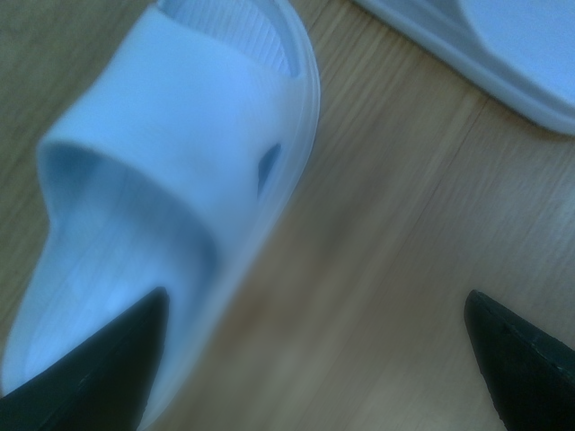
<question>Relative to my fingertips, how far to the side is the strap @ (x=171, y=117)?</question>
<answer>0.049 meters left</answer>
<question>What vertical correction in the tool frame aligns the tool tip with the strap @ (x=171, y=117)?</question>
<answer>0.038 meters up</answer>
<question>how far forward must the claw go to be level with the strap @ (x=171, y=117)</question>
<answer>around 0.052 meters</answer>
